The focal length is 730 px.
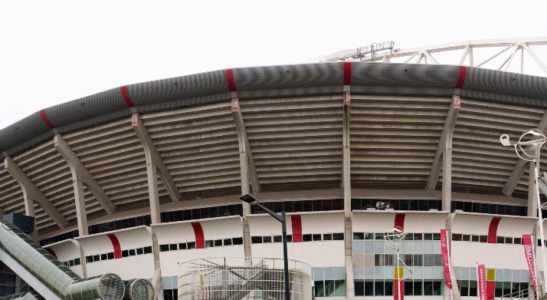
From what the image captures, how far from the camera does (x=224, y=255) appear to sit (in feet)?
201

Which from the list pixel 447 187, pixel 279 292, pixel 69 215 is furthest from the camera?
pixel 69 215

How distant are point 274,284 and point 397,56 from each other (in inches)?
1427

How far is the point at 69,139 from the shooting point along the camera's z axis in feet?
202

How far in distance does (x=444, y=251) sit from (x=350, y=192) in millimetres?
9242

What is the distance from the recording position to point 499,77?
5471 centimetres

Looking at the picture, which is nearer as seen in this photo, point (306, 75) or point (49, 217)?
point (306, 75)

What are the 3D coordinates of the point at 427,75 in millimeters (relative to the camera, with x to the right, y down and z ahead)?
(11349, -5460, 53739)

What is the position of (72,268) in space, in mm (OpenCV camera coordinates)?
(-18492, 10969, 68271)

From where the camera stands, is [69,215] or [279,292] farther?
[69,215]

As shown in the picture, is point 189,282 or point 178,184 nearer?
point 189,282

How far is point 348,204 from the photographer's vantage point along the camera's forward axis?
192 feet

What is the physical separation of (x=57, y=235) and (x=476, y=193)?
40.4 metres

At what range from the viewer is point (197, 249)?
61664 millimetres

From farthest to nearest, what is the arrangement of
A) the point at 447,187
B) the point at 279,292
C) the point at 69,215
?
the point at 69,215
the point at 447,187
the point at 279,292

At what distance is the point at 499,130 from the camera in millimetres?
58485

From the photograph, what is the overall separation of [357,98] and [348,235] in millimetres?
11654

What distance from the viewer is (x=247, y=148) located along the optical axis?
58083 mm

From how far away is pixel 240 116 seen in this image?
55.8m

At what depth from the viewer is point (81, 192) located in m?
63.6

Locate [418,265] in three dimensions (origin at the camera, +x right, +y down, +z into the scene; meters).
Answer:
(12.02, 9.50, 59.70)

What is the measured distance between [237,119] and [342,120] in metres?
8.09

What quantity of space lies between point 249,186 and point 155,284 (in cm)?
1148
